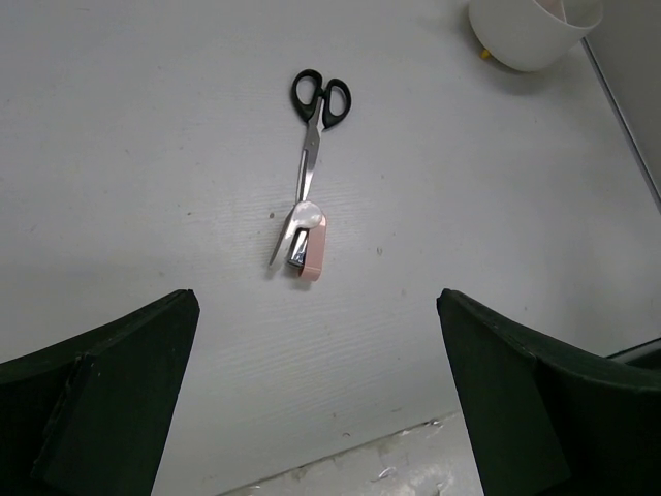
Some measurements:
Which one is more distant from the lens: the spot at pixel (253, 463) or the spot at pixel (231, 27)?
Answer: The spot at pixel (231, 27).
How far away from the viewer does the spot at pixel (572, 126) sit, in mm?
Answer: 565 mm.
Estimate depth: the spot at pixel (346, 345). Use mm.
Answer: 349 mm.
